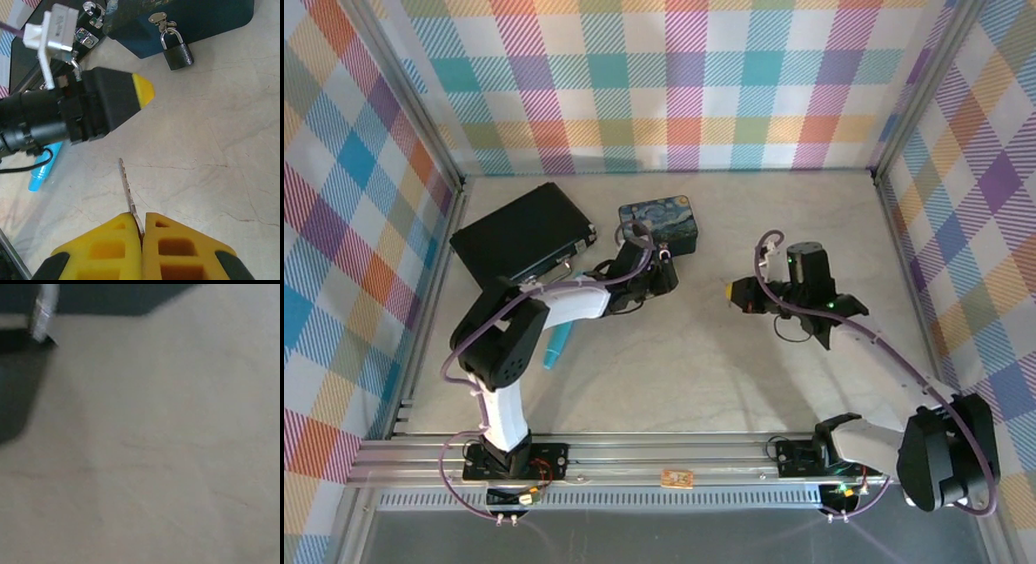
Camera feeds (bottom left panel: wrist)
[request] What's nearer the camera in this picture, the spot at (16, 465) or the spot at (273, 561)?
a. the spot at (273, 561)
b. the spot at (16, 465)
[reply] b
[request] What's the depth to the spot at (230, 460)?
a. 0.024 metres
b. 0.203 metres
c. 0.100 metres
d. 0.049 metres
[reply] b
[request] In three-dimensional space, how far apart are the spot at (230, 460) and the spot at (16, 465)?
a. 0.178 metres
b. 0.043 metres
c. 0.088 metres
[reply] c
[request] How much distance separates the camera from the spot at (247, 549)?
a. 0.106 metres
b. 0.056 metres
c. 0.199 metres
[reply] c
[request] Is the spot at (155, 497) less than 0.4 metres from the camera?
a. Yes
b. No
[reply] a
